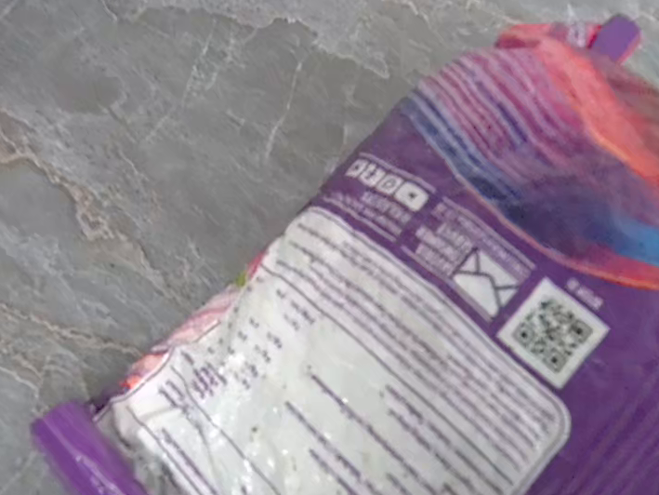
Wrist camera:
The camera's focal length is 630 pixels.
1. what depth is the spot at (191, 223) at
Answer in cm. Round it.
The depth is 13 cm.
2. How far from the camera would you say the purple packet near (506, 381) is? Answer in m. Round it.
It's roughly 0.10 m from the lens.
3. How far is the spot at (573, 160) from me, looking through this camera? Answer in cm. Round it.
Its depth is about 11 cm.
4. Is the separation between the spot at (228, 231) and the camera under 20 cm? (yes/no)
Yes
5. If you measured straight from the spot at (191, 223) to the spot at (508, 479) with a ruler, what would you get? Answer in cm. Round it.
Straight line: 8 cm.
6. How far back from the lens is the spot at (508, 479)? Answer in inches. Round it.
About 4 in.
